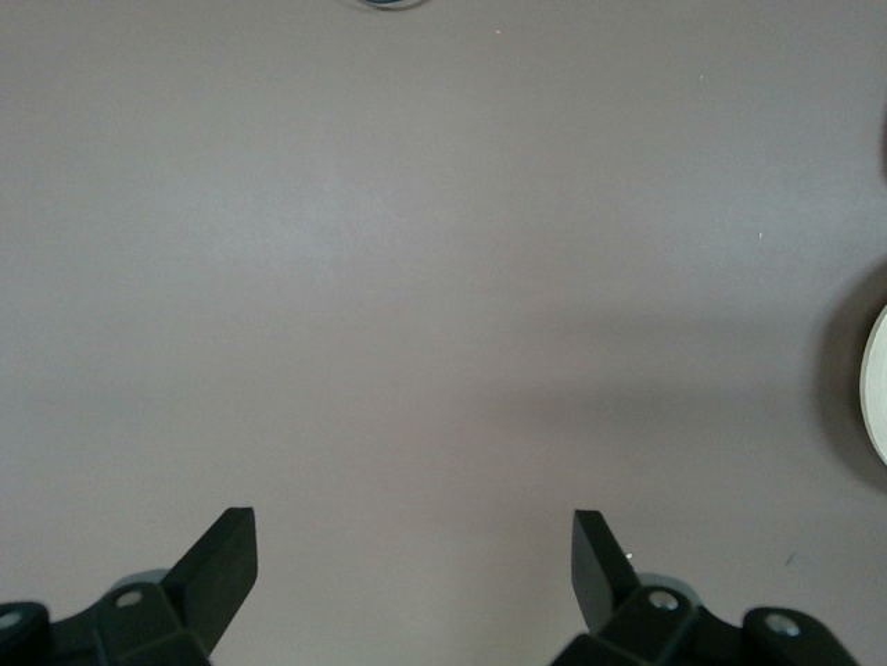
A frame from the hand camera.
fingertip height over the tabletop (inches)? about 17.8 inches
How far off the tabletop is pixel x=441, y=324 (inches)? about 0.0 inches
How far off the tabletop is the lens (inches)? about 23.8 inches
